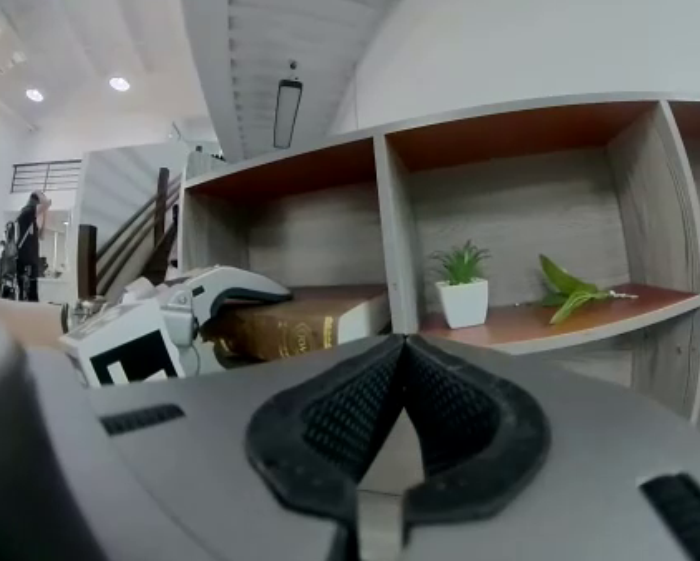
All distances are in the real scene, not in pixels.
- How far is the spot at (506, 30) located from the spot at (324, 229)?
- Around 82.4 cm
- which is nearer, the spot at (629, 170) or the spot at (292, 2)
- The spot at (629, 170)
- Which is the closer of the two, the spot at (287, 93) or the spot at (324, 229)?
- The spot at (324, 229)
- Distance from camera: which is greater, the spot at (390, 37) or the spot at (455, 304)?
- The spot at (390, 37)
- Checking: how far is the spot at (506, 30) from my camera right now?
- Around 41.2 cm
